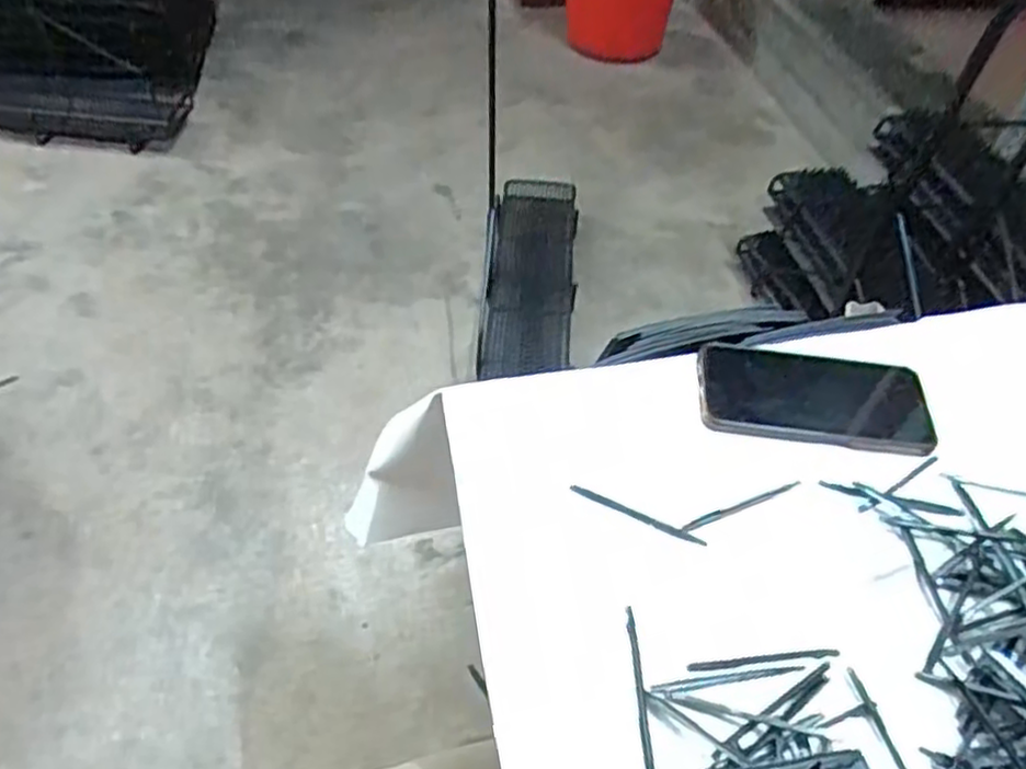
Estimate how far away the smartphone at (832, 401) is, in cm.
56.5
